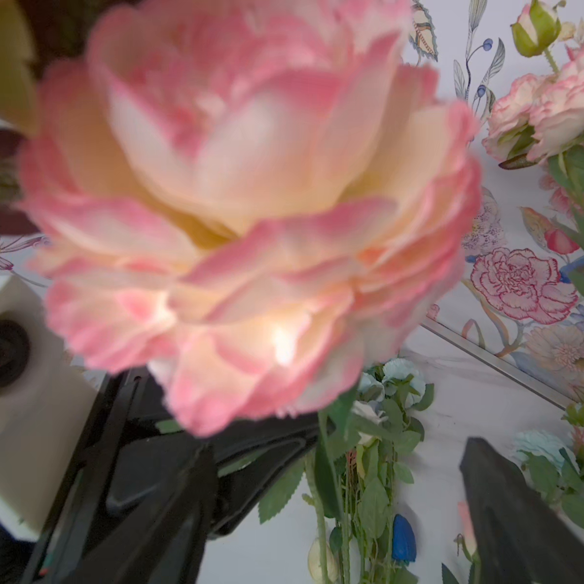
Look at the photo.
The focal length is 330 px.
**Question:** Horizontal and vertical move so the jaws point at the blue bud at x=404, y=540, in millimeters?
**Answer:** 81 millimetres right, 358 millimetres down

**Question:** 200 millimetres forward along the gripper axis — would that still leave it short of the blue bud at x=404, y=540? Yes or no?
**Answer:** no

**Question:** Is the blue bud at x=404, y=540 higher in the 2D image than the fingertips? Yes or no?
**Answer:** no

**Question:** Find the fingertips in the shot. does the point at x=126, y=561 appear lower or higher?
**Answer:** lower

